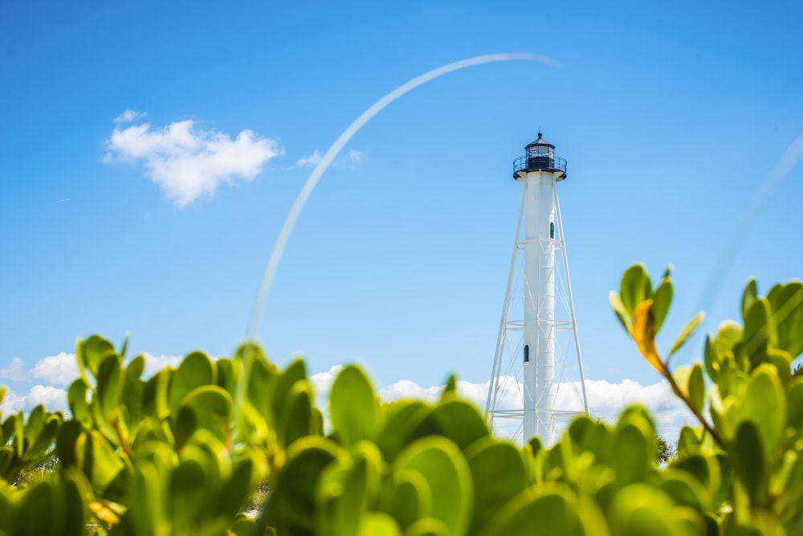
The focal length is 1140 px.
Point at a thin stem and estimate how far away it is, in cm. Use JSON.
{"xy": [692, 407], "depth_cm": 94.5}
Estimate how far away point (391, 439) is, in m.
0.772
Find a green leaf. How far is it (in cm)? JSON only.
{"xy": [767, 407], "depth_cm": 78.7}
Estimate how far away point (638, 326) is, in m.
0.958
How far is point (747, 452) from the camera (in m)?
0.766
